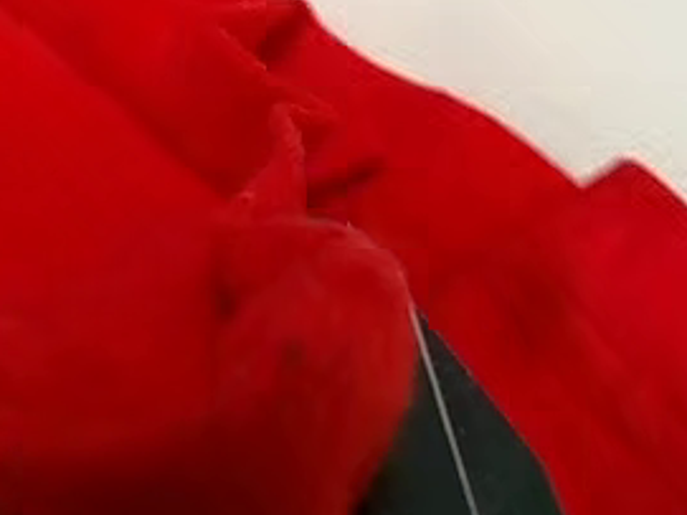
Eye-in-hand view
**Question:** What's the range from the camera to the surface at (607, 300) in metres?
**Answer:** roughly 0.127 m

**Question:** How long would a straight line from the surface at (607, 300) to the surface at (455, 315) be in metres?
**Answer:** roughly 0.018 m

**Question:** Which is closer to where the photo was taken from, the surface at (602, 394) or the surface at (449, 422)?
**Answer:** the surface at (449, 422)

